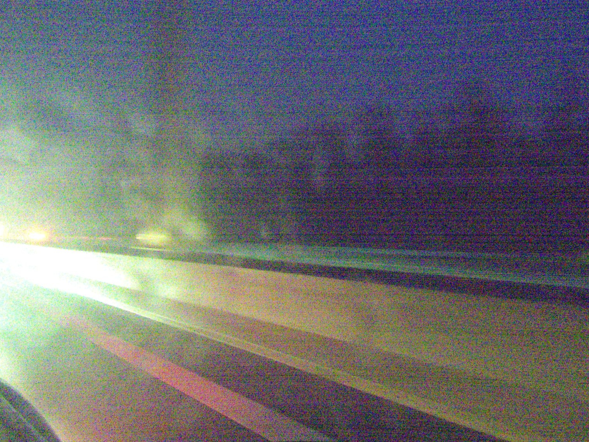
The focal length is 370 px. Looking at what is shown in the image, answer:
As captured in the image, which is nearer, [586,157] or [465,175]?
[465,175]

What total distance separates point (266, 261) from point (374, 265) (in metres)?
2.52

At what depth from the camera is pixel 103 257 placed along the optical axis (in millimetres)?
8009

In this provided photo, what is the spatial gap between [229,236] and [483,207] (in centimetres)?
4633

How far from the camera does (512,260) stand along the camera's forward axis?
18785 mm

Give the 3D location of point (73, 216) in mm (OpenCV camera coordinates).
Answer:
(-2194, -39, 3752)

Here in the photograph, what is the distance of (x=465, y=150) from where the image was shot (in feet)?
159

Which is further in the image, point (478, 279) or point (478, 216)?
point (478, 216)

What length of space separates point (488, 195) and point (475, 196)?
176 cm

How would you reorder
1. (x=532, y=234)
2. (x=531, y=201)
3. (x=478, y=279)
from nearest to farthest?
(x=478, y=279), (x=532, y=234), (x=531, y=201)

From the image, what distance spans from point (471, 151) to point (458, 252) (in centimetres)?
3284

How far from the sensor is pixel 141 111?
142 centimetres

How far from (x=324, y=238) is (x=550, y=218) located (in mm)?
31376

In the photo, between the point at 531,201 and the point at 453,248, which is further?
the point at 531,201

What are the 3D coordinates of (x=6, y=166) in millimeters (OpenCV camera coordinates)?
(-3296, -603, 4355)

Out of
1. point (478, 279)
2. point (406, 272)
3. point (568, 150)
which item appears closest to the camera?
point (478, 279)

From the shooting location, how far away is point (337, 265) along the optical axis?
18.3 ft

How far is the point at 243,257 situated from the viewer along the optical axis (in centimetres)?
679

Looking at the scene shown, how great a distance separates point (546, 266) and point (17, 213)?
2087 cm

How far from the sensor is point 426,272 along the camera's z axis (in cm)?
500

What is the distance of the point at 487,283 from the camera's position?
4.33 m

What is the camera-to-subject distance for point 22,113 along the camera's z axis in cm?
112

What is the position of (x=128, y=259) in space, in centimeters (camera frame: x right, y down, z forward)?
(-318, 72, 719)
